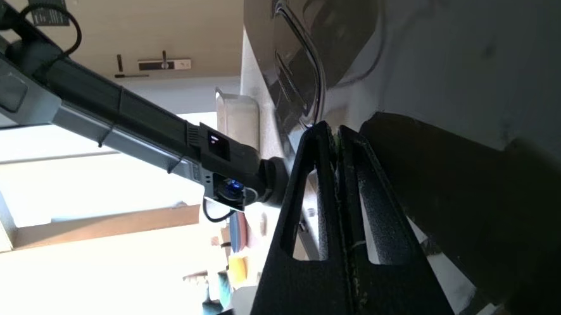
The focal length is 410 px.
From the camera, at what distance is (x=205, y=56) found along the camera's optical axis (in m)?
2.957

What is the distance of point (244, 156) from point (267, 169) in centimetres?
4.1

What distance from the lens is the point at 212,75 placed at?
3.081m

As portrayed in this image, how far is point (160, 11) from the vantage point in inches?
105.47

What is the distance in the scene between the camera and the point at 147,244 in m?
3.243

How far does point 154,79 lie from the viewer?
2.991 m

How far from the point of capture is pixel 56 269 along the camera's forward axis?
3042 mm

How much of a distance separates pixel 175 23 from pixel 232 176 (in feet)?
7.949

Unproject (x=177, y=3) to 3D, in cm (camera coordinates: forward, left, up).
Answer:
(266.3, 66.0, 99.3)

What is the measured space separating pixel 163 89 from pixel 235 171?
2523 millimetres

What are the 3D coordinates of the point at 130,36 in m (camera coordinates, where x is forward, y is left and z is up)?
(2.760, 0.992, 0.806)

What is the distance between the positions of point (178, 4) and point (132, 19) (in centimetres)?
31.9

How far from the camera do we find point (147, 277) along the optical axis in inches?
124.35

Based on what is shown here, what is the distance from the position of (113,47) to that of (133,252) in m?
1.528

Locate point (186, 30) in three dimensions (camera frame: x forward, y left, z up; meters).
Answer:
(2.803, 0.634, 0.860)

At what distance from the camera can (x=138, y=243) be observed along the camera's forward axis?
3232 millimetres

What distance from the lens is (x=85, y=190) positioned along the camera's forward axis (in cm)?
309.9
